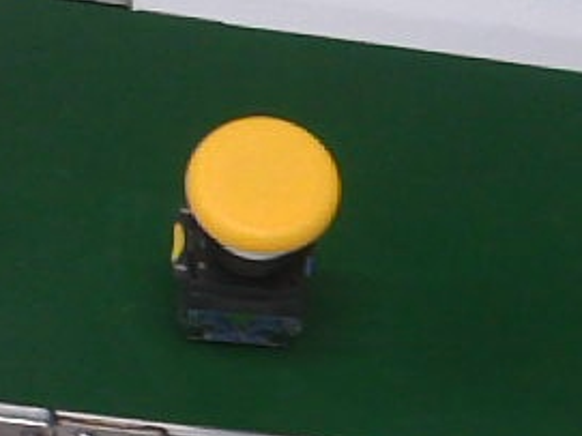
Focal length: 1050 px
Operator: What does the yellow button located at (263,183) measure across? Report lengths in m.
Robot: 0.040
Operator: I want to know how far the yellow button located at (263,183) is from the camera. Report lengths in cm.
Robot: 27.0
